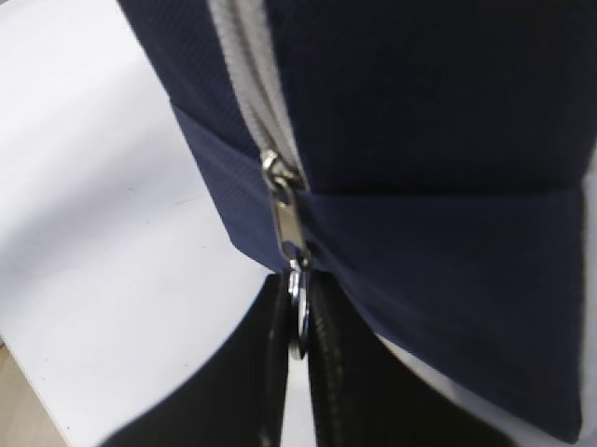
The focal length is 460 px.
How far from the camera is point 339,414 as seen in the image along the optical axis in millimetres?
63

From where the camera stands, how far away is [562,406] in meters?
0.124

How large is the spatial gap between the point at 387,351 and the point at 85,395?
0.156 m

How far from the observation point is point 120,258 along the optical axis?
0.234 meters

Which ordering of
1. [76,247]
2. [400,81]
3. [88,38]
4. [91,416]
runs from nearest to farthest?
[400,81] < [91,416] < [76,247] < [88,38]

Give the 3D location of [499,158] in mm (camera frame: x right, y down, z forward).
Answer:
(32, -8, 75)

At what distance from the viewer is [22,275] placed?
243mm

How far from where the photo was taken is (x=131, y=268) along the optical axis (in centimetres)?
22.7

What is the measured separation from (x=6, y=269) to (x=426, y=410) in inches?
10.06

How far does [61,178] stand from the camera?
0.952ft

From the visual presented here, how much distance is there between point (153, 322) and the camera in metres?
0.203

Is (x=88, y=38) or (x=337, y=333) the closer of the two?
(x=337, y=333)

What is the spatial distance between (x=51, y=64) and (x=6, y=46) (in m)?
0.099

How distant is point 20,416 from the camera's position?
18.5 centimetres

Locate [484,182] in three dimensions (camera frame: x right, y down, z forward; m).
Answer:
(0.032, -0.004, 0.080)

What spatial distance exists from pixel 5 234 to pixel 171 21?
0.787 ft

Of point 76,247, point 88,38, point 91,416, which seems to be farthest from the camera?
point 88,38

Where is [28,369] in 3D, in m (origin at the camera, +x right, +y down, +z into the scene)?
(-0.119, 0.071, 0.202)

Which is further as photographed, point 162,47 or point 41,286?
point 41,286

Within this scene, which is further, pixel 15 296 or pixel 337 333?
pixel 15 296

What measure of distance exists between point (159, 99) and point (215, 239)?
0.479 ft

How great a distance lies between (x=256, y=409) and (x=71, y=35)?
1.517ft

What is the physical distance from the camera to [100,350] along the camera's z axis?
200 millimetres
